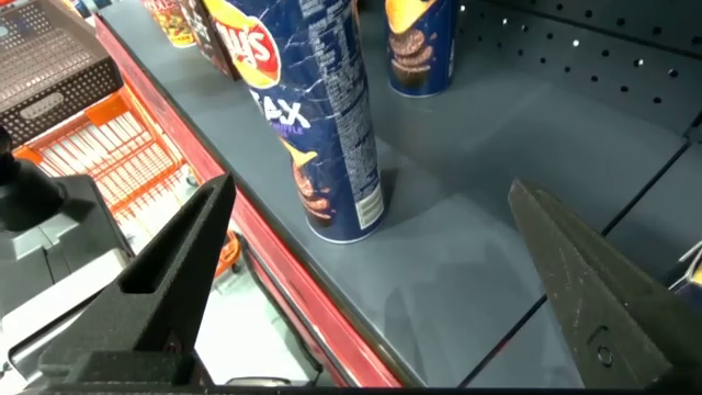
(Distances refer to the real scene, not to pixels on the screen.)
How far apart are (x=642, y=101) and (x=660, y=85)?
0.02 metres

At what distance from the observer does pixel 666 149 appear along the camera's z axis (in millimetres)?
277

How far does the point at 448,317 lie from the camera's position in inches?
9.19

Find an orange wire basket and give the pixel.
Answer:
(110, 143)

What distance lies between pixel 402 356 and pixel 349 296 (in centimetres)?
5.3

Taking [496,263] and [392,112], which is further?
[392,112]

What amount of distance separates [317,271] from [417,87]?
21.1cm

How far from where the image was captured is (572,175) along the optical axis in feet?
0.93

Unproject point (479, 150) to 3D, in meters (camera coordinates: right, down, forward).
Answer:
(0.116, -0.041, 0.316)

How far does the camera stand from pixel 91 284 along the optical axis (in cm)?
42.2

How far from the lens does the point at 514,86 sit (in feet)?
1.15

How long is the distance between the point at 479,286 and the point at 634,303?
180 mm

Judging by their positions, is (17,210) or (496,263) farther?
(17,210)

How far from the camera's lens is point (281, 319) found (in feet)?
3.74

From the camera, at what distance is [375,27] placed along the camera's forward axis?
1.517 feet

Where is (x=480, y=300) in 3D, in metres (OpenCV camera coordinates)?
(0.088, 0.069, 0.237)

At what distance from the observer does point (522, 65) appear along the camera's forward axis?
354mm

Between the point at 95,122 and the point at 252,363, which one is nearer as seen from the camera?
the point at 95,122
